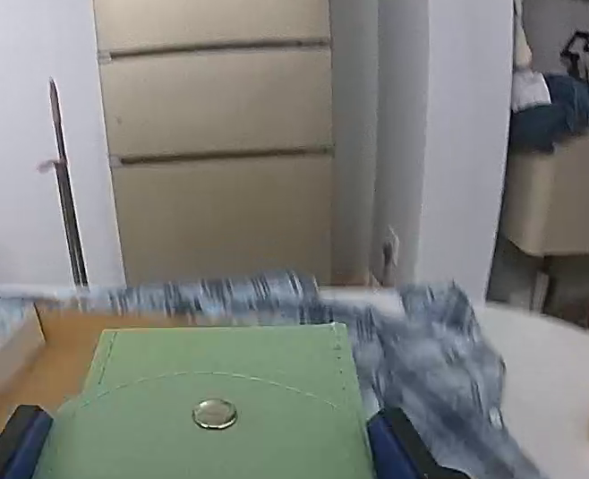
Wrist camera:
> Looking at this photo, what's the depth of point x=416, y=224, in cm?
The range from the camera to point x=416, y=224 is 148.3 cm.
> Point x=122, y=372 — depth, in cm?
In camera coordinates, point x=122, y=372 has a depth of 12.7 cm.
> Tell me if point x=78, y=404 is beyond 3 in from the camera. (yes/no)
yes
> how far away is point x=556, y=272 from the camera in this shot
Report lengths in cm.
In this image, the depth of point x=556, y=272 is roughly 200.2 cm.
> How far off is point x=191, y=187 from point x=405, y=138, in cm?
The distance of point x=405, y=138 from point x=191, y=187 is about 64.0 cm.
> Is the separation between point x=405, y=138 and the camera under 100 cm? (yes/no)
no
